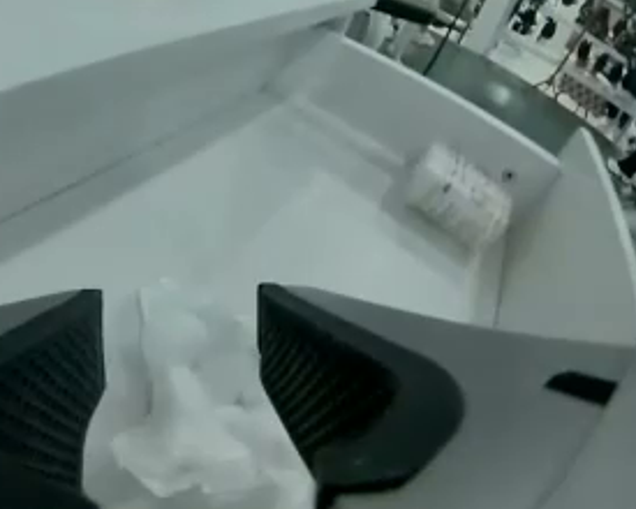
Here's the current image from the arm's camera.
Q: Depth to the point at (313,343), please. In cm, please. Tell me briefly.
A: Approximately 8.8 cm.
Q: The point at (75,176) and the crumpled white paper @ (183,403): distance? In cm, please. Tell me briefly.
A: approx 14.8 cm
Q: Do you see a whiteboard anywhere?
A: no
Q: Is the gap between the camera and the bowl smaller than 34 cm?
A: I'd need a view that shows the bowl, and this one doesn't.
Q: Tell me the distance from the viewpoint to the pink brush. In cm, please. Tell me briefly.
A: I don't see a pink brush.
